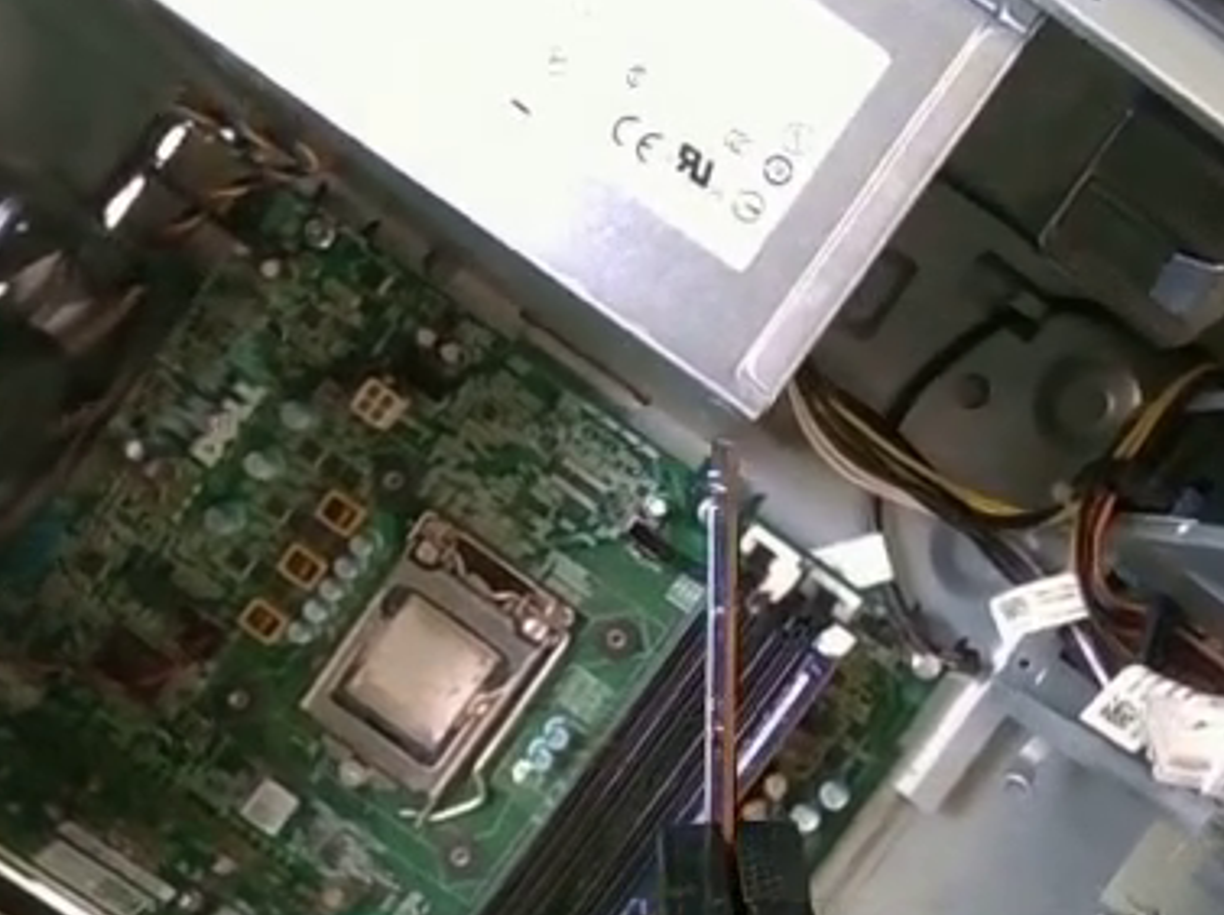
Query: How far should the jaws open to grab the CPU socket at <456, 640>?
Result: ~5.0 centimeters
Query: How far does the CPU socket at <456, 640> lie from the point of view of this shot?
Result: ~35.1 centimeters
